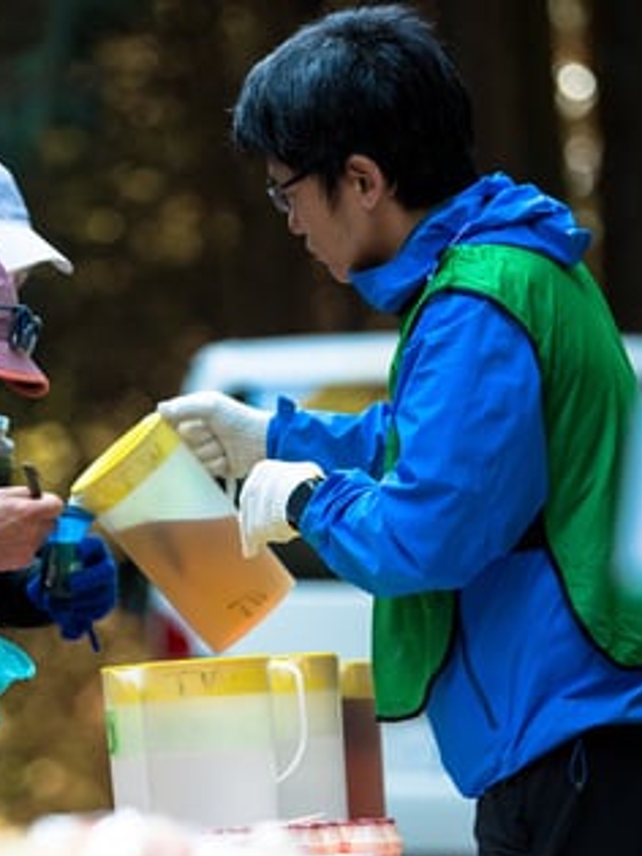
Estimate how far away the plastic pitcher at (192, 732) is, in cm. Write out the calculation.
Endpoints: (106, 741), (308, 741)
Actual size ≈ 29.0 cm
Size in the image = 308 - 106 = 202 px
Focal length ≈ 5360 px
Distance from the camera = focal length × actual size / size in the image = 5360 × 29.0 / 202 = 769.5 cm
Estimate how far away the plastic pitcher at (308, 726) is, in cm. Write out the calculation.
Endpoints: (303, 653), (313, 819)
Actual size ≈ 24.8 cm
Size in the image = √((313 - 303)² + (819 - 653)²) = 166 px
Distance from the camera = focal length × actual size / size in the image = 5360 × 24.8 / 166 = 800.8 cm
